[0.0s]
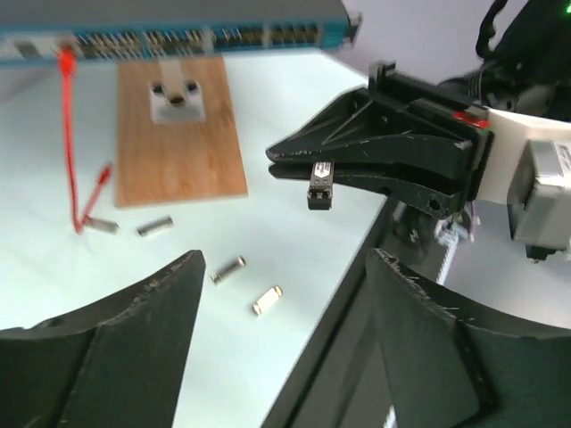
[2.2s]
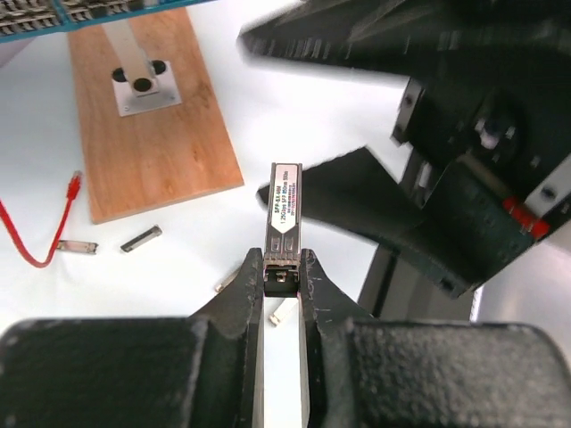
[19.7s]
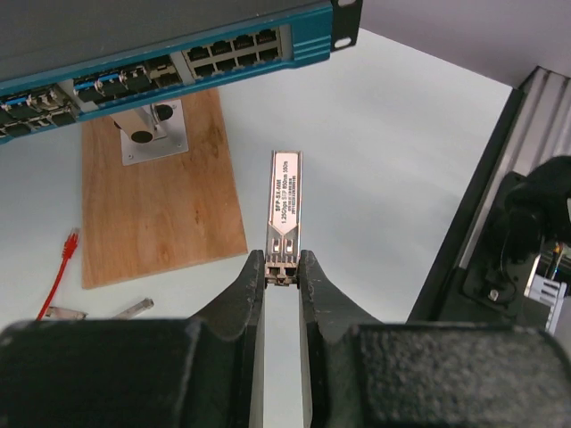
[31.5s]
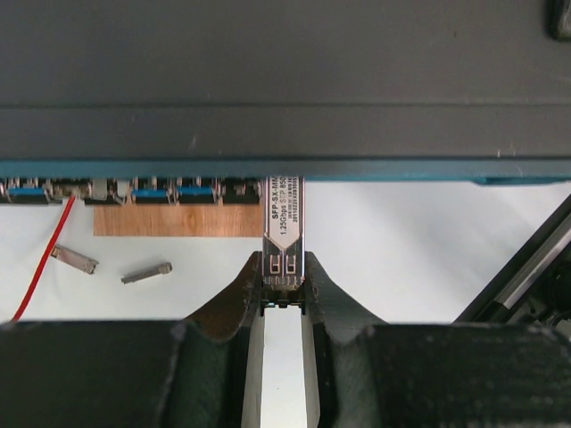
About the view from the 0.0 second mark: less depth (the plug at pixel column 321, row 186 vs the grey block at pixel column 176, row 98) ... plug
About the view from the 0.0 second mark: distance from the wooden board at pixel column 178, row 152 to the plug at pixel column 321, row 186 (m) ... 0.50
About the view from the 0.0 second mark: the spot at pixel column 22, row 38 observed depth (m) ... 0.33
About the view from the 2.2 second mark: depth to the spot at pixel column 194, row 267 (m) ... 0.48
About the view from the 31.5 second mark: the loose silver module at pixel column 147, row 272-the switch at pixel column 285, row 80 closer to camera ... switch
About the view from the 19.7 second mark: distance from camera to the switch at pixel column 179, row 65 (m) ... 0.21
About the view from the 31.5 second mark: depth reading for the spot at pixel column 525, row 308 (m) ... 0.42
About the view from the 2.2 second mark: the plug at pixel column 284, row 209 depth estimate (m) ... 0.14
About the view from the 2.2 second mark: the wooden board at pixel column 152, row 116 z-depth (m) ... 0.56
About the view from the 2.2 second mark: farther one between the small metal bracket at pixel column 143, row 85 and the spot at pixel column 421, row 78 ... small metal bracket at pixel column 143, row 85
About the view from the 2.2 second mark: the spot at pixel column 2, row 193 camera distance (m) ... 0.50
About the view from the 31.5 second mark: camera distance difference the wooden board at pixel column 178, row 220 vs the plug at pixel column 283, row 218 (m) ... 0.28
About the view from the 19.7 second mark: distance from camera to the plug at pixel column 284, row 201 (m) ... 0.14
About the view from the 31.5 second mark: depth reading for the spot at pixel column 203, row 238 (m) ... 0.41
